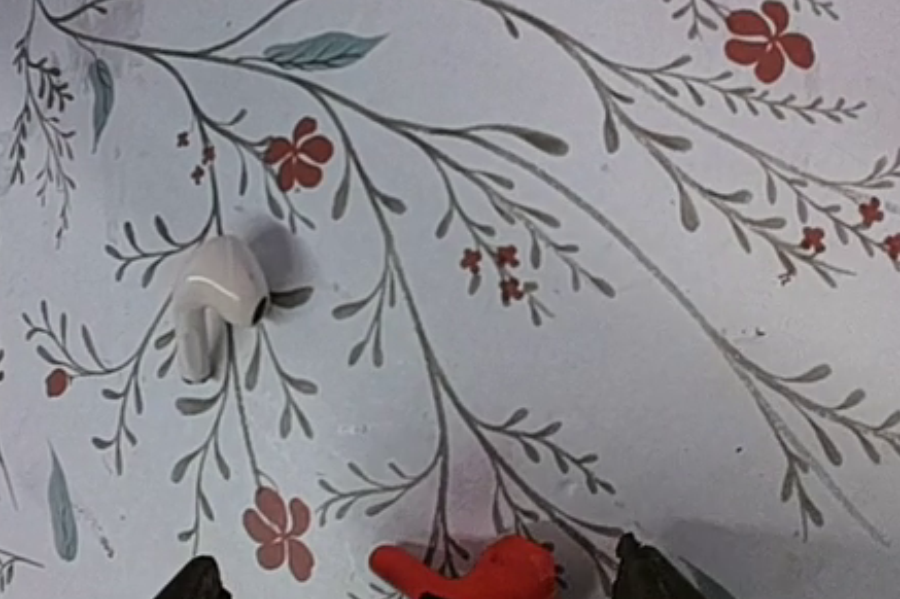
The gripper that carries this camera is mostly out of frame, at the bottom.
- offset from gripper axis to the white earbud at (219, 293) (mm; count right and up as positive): [-36, 23]
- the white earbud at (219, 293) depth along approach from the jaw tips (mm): 46
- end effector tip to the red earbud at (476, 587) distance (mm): 8
